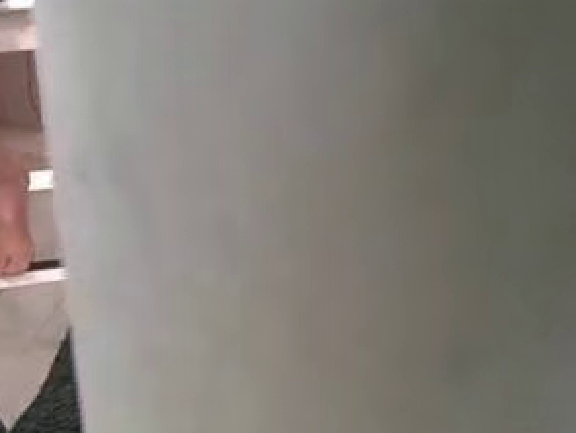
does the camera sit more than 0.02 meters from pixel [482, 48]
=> yes
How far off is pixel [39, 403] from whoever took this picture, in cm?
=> about 7.8 centimeters
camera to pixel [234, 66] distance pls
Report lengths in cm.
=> about 4.5 centimeters
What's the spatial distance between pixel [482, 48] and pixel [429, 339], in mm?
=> about 17 millimeters
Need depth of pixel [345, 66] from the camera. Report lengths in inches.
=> about 1.7 inches
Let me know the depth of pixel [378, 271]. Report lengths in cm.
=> about 4.7 centimeters
